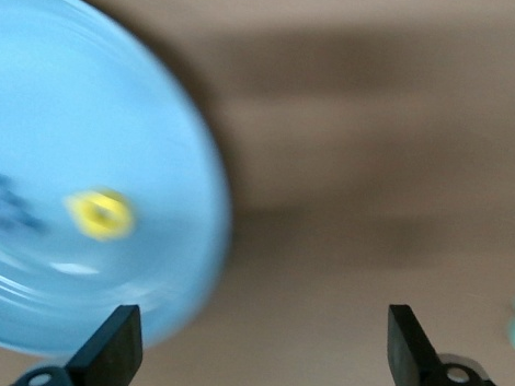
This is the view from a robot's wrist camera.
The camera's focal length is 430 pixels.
What's the left/right, up/down, in/out move that gets the jaws onto the round shallow medium-blue plate at (59, 108)? Round it. -> left 10 centimeters; up 8 centimeters; forward 4 centimeters
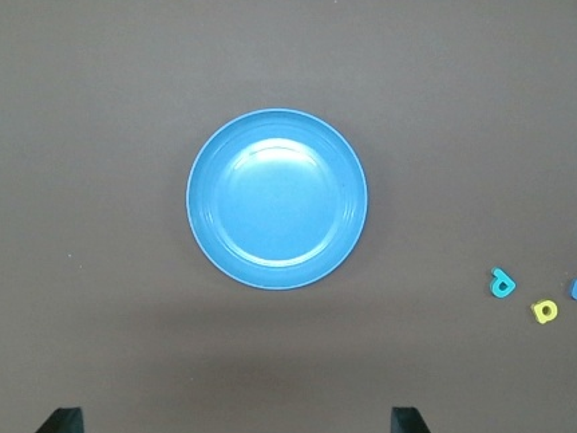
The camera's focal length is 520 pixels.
What's the left/right, up/down, in/out move that gets the jaws onto the blue plate at (277, 180)? Round it. -> right 2 centimeters; up 7 centimeters; forward 43 centimeters
